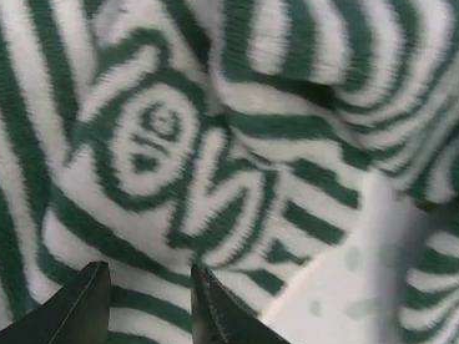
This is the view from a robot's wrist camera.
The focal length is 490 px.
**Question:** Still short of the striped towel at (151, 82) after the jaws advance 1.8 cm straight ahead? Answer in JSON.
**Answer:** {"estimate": true}

